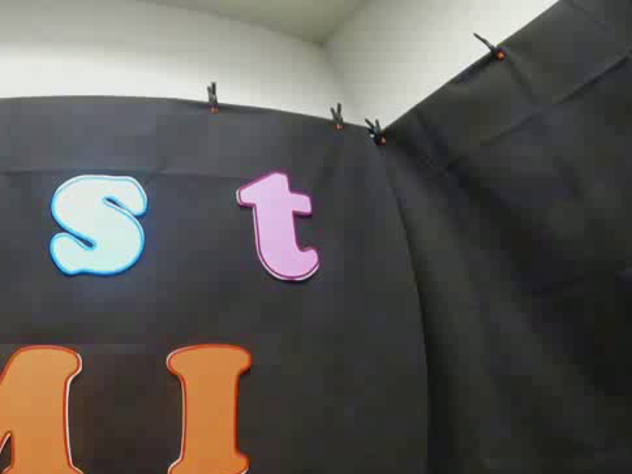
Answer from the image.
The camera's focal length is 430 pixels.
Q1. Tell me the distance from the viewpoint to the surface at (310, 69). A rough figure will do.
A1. About 190 centimeters from the camera.

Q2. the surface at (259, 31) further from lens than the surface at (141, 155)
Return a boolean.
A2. True

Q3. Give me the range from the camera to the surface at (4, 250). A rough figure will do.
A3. About 63 centimeters.

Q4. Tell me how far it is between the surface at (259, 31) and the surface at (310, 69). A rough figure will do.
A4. Somewhere around 33 centimeters.

